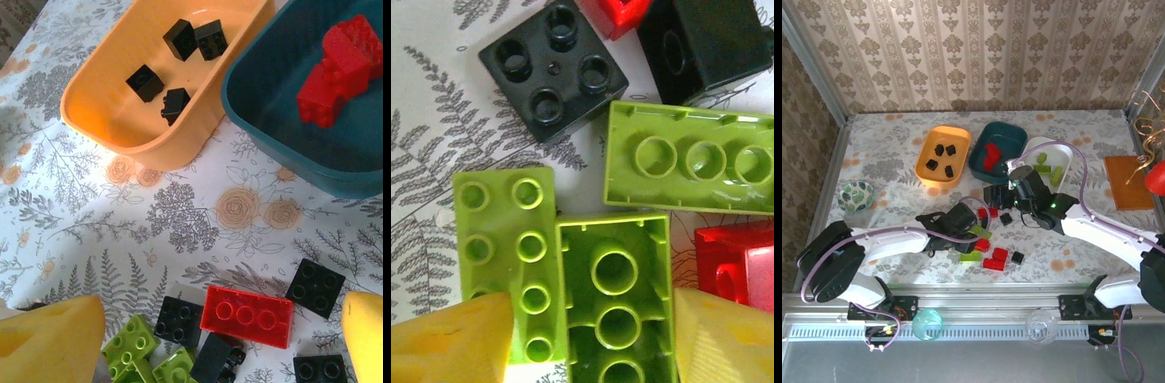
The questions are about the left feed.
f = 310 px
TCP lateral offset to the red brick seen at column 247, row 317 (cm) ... 2.0 right
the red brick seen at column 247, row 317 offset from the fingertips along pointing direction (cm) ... 9.4
